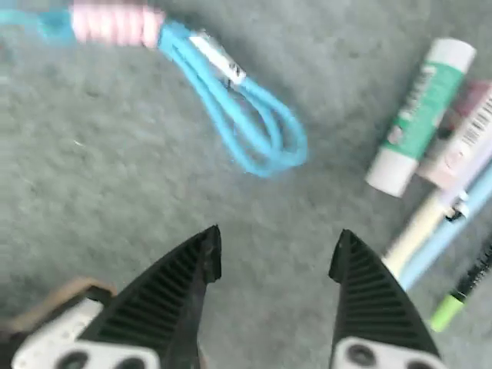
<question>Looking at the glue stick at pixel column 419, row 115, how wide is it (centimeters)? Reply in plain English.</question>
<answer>The real-world width of the glue stick at pixel column 419, row 115 is close to 2.1 cm.</answer>
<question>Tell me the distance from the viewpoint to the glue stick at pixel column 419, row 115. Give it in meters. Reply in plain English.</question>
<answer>The glue stick at pixel column 419, row 115 appears at a camera distance of 0.180 m.</answer>
